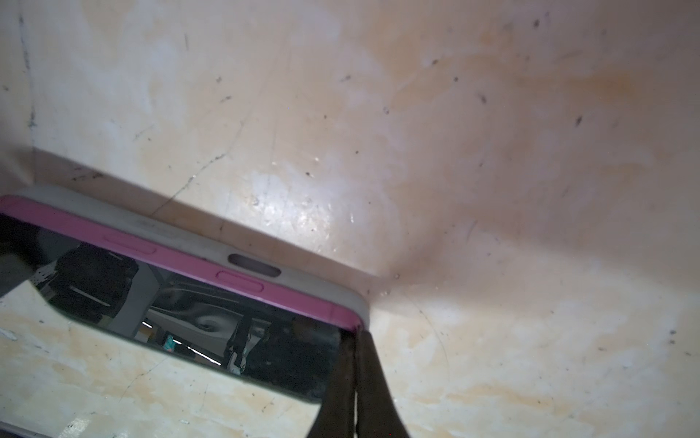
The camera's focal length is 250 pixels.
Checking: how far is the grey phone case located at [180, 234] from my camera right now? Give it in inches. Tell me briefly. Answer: Close to 3.8 inches.
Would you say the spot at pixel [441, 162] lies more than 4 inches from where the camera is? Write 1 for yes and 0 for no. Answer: 0
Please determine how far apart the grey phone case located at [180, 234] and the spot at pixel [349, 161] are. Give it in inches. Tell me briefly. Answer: My estimate is 2.9 inches.
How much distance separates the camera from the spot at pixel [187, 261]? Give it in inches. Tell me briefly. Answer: About 3.5 inches from the camera.
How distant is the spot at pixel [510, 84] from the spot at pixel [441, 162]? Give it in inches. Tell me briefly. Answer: I get 1.0 inches.
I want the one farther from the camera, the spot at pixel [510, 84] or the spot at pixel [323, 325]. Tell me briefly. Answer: The spot at pixel [323, 325] lies farther out.
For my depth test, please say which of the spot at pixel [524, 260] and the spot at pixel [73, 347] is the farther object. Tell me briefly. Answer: Probably the spot at pixel [73, 347].
